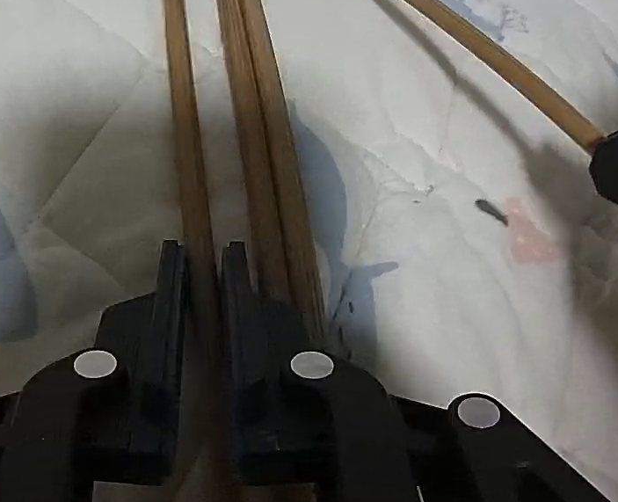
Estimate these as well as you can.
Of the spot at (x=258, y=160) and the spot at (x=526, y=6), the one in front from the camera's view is the spot at (x=258, y=160).
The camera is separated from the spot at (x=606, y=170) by 13.8 cm.
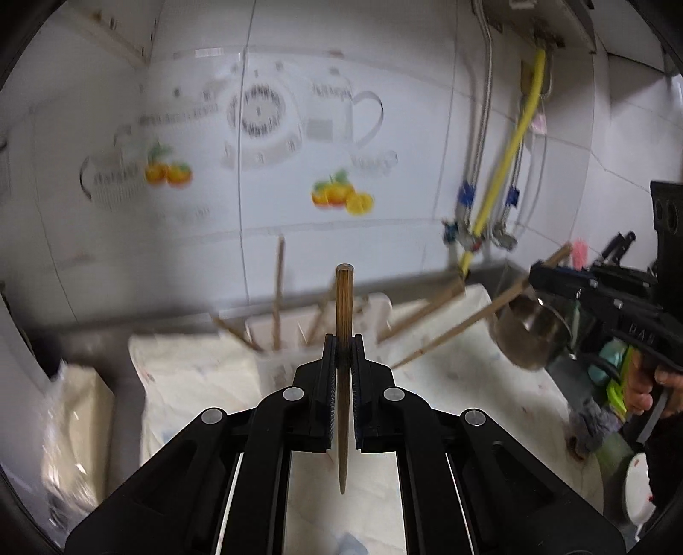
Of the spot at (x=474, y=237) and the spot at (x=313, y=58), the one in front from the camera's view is the spot at (x=313, y=58).
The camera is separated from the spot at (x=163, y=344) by 30.7 cm.
